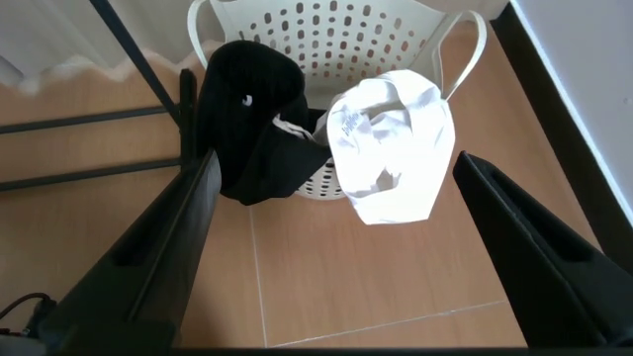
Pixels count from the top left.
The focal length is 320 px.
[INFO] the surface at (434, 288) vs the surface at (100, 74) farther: The surface at (100, 74)
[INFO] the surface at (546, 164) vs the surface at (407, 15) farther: The surface at (546, 164)
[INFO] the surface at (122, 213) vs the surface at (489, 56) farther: The surface at (489, 56)
